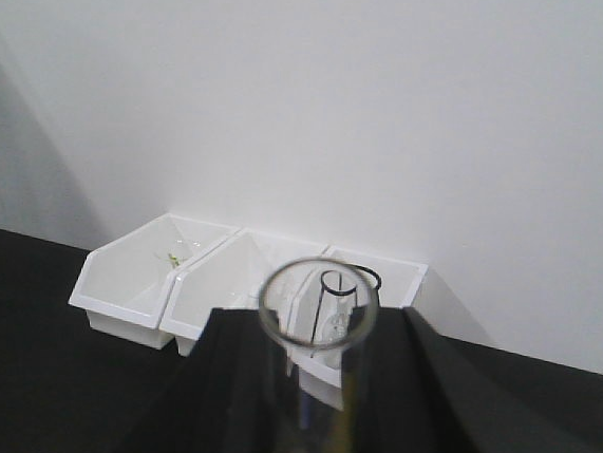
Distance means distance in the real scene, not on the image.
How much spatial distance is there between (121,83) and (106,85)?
35 mm

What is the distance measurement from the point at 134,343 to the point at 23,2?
2.080 ft

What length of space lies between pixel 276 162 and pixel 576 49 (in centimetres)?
44.0

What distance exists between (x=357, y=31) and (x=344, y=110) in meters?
0.110

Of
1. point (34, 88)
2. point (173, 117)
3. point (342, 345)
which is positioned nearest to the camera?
point (342, 345)

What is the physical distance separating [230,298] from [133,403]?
23.4 centimetres

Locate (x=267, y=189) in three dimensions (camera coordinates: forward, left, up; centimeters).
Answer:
(85.7, 5.5, 6.1)

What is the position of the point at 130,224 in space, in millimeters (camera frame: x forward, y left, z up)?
(1009, 327, 4)

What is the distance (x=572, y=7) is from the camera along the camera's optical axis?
1.970 ft

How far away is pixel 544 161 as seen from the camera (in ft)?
2.203

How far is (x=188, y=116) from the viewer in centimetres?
86.9

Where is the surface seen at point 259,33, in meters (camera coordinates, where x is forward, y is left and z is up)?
(0.767, 0.062, 0.286)

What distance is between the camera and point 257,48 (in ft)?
2.546

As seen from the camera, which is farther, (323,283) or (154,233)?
(154,233)

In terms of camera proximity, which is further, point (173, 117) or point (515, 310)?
point (173, 117)

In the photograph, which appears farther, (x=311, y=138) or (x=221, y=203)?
(x=221, y=203)

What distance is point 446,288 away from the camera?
790mm

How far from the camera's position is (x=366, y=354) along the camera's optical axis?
9.7 cm

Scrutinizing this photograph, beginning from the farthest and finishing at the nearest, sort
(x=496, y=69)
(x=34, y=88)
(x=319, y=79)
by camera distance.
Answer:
(x=34, y=88) > (x=319, y=79) > (x=496, y=69)

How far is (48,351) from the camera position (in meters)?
0.767

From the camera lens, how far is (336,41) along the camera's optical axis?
72.5 centimetres

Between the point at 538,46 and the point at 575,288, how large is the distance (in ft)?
1.067

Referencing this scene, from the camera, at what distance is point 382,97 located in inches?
28.61
